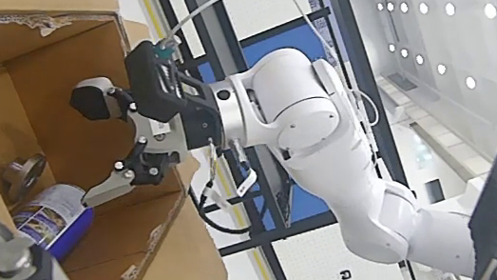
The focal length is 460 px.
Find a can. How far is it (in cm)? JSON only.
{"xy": [53, 217], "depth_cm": 44.3}
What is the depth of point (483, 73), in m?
6.303
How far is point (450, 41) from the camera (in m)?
6.673
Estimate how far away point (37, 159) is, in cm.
52.2
